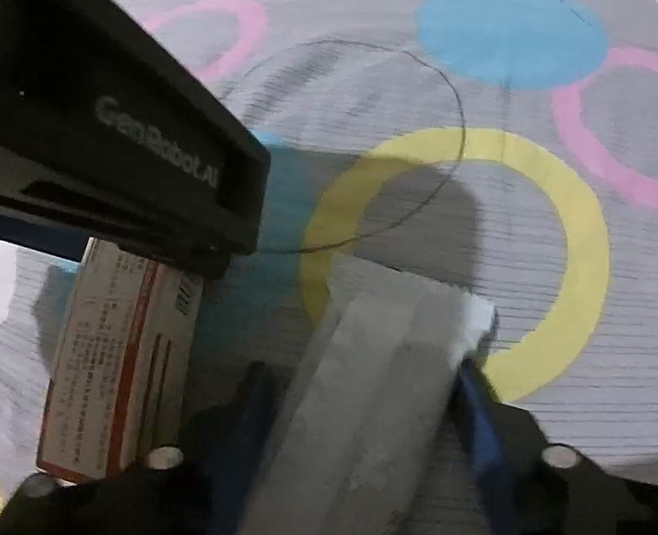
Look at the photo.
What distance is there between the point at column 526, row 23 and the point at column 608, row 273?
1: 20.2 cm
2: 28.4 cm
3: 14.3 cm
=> 3
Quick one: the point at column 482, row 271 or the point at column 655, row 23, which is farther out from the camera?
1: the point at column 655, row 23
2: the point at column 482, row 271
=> 1
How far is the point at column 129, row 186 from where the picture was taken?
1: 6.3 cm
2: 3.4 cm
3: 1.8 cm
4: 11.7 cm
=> 1
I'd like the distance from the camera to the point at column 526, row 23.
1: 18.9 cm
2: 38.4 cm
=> 1
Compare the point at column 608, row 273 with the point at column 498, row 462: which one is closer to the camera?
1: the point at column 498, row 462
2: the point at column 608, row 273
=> 1
